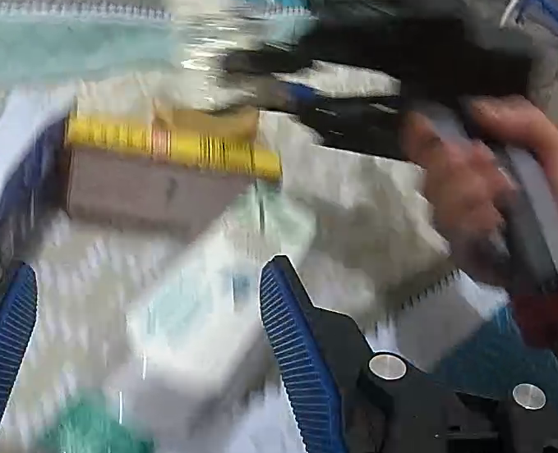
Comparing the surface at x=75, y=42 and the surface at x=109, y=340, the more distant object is the surface at x=75, y=42.
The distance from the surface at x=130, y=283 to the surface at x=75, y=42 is 0.26m.
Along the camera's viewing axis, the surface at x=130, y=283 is 0.27m out.
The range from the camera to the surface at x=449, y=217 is 0.25m.
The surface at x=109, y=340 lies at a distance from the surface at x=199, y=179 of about 0.10m.
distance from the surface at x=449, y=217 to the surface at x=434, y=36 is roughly 0.09m
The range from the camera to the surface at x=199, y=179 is 0.27m.
